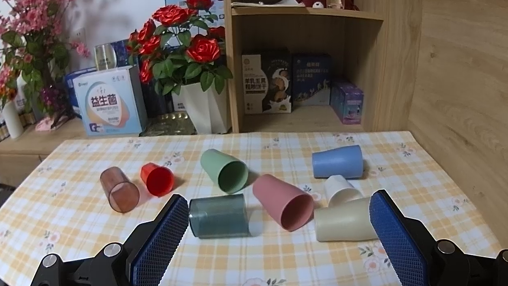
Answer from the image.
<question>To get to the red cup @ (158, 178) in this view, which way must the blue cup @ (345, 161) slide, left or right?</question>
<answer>left</answer>
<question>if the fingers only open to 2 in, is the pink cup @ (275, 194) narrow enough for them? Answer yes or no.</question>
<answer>no</answer>
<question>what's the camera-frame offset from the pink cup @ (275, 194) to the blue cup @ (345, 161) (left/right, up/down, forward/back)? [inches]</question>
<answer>right: 5.7 / up: 1.6 / forward: 4.1</answer>
